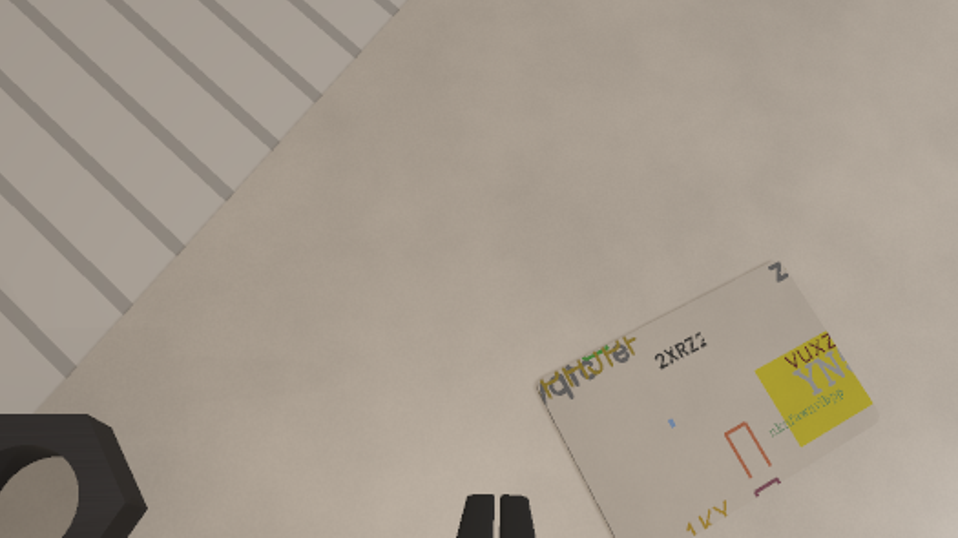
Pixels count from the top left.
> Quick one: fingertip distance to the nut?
11.0 cm
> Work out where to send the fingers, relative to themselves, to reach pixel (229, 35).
left 8.4 cm, up 9.3 cm and forward 11.7 cm
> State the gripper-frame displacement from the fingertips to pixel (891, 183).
right 12.7 cm, up 4.6 cm and forward 12.4 cm
